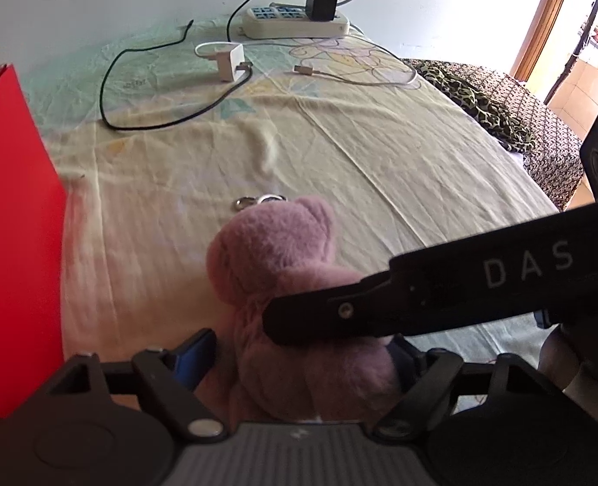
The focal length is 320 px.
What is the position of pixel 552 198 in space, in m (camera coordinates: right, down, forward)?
(0.746, -0.140, 0.731)

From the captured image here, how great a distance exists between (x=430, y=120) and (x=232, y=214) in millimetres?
252

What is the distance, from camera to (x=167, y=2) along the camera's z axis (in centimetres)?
41.8

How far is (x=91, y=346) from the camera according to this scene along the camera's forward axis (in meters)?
0.16

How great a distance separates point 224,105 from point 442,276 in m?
0.30

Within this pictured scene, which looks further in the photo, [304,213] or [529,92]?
[529,92]

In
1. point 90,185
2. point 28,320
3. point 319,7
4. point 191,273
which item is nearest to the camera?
point 28,320

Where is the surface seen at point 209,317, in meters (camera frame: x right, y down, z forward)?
(-0.051, 0.042, 0.178)

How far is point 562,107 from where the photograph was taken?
66.06 inches

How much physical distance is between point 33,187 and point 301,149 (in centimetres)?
21.4

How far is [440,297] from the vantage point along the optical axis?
0.06m

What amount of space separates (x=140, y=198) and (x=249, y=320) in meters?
0.15

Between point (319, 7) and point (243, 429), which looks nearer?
point (243, 429)

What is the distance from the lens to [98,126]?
27.7 cm

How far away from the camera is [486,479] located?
3.9 centimetres

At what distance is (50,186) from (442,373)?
0.26 meters

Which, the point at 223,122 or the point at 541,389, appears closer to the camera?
the point at 541,389

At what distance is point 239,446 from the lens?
2.10 inches

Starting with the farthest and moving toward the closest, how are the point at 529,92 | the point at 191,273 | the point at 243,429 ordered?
the point at 529,92
the point at 191,273
the point at 243,429

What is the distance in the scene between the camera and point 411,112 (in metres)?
0.33

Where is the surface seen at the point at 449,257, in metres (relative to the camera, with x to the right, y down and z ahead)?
(0.031, 0.003, 0.062)

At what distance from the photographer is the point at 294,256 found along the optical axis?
135 millimetres

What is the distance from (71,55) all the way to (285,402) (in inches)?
24.91
